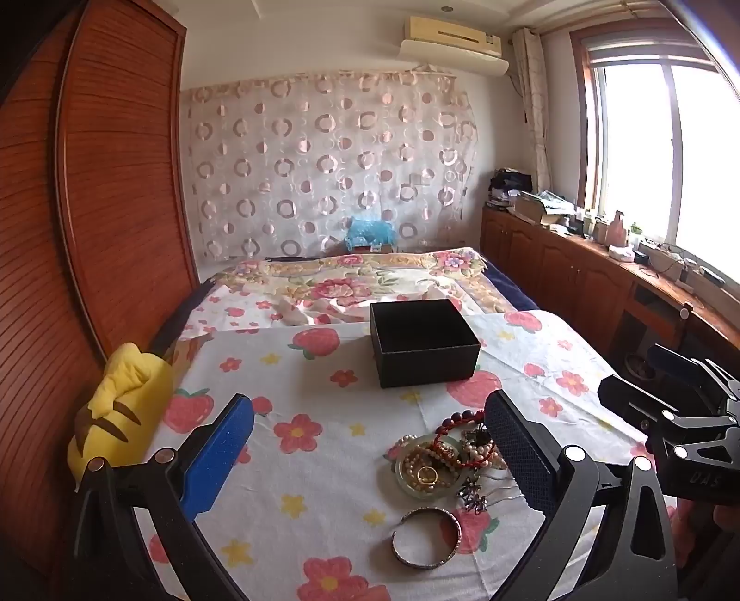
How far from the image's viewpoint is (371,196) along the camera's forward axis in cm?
207.5

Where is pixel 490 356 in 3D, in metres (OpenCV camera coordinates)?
(0.186, 0.064, 0.404)

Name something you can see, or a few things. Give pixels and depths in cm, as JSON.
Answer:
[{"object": "green dish", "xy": [427, 471], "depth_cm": 24.0}]

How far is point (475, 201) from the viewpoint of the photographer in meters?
2.15

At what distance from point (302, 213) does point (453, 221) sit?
120.7 centimetres

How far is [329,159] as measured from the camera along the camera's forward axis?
186.6 centimetres

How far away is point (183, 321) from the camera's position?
2.809ft

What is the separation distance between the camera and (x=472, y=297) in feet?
3.87

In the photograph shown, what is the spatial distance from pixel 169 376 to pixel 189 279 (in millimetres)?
813

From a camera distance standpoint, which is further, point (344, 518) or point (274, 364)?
point (274, 364)

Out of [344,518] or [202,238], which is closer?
[344,518]

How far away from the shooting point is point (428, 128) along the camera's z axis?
180.5 cm

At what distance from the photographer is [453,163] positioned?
1.94 m

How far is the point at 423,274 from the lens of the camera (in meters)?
1.39

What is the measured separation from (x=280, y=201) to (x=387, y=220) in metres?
0.85

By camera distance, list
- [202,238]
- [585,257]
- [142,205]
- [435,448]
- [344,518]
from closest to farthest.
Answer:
[344,518] < [435,448] < [142,205] < [585,257] < [202,238]

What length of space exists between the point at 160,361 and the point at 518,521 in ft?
2.40

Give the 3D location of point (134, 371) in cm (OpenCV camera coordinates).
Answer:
(-47.4, 11.5, 41.9)
